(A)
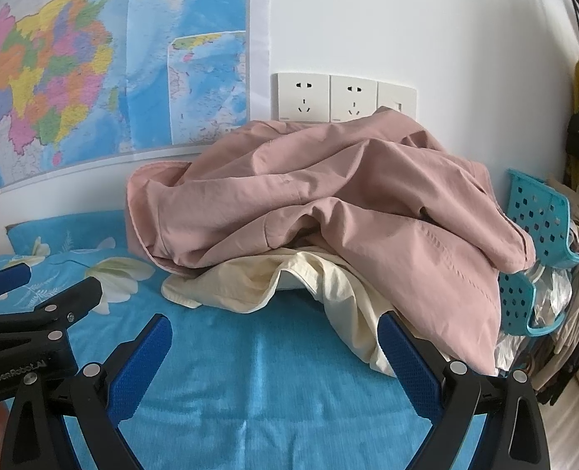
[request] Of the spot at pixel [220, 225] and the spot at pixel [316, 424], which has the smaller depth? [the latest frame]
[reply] the spot at pixel [316, 424]
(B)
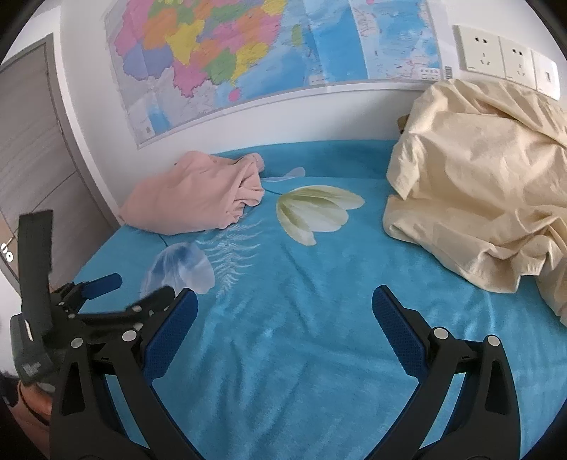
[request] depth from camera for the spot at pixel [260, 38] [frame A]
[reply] approximately 0.31 meters
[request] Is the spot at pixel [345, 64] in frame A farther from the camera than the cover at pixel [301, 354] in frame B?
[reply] yes
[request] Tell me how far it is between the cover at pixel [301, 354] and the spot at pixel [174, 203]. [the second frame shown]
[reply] approximately 0.30 meters
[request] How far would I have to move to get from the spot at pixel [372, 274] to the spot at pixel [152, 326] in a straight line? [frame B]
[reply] approximately 0.18 meters
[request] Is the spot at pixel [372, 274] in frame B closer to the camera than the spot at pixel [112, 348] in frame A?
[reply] yes
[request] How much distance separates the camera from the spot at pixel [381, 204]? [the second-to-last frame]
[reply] approximately 0.27 meters
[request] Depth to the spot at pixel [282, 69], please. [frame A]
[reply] approximately 0.34 meters
